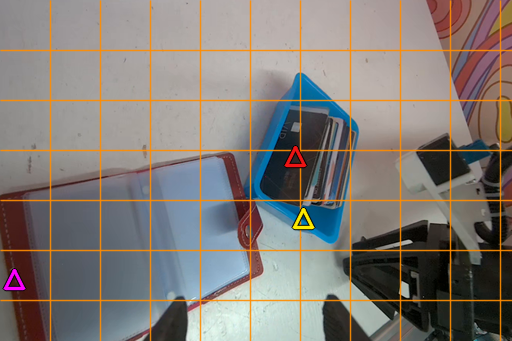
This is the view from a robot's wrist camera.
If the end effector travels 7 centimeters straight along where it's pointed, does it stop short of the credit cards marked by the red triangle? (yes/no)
yes
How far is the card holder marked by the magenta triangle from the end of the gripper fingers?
14.6 centimeters.
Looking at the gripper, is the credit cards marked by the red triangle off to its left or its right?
Looks like right.
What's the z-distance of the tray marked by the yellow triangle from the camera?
I'd estimate 22.9 centimeters.
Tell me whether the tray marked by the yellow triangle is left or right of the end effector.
From what I can see, right.
